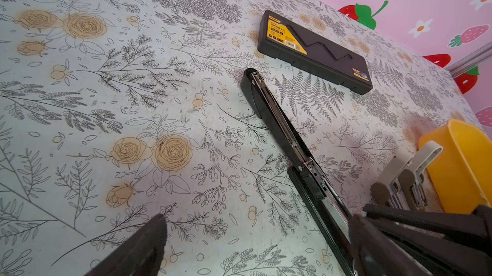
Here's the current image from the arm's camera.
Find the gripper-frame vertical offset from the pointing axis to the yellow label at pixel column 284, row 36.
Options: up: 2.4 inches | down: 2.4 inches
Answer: up: 2.4 inches
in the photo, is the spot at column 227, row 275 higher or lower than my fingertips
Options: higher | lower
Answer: lower
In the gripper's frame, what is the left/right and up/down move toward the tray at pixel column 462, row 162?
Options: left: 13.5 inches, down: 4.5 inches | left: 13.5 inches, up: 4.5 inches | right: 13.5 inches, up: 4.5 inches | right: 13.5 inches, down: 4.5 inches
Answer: right: 13.5 inches, down: 4.5 inches
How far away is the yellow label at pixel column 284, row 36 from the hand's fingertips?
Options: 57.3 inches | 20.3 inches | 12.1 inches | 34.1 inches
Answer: 12.1 inches
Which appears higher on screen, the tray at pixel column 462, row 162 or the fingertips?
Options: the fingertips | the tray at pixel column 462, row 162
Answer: the tray at pixel column 462, row 162
